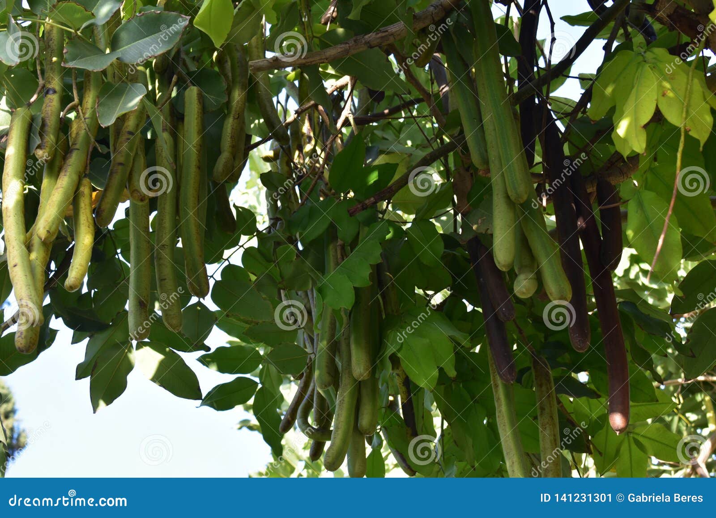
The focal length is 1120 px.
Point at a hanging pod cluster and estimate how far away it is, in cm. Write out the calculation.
Location: (347, 376)
Opposite edges: (336, 468), (362, 230)
Size in the image = √((362 − 336)² + (468 − 230)²) = 239 px
True size ≈ 33.8 cm
Distance from the camera = focal length × true size / size in the image = 1120 × 33.8 / 239 = 158.4 cm
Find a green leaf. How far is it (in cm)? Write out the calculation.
Location: (130, 41)
Opposite edges: (63, 64), (188, 22)
Size in the image = √((188 − 63)² + (64 − 22)²) = 132 px
True size ≈ 15.7 cm
Distance from the camera = focal length × true size / size in the image = 1120 × 15.7 / 132 = 133.2 cm
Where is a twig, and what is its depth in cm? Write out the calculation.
Location: (679, 160)
Opposite edges: (649, 280), (705, 39)
Size in the image = √((705 − 649)² + (280 − 39)²) = 247 px
True size ≈ 29.5 cm
Distance from the camera = focal length × true size / size in the image = 1120 × 29.5 / 247 = 133.8 cm
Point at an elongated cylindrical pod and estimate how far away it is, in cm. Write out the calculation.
Location: (604, 311)
Opposite edges: (578, 173), (626, 427)
Size in the image = √((626 − 578)² + (427 − 173)²) = 258 px
True size ≈ 33.3 cm
Distance from the camera = focal length × true size / size in the image = 1120 × 33.3 / 258 = 144.6 cm
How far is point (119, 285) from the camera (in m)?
1.777
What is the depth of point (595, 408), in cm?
182.9
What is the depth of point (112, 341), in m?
1.720
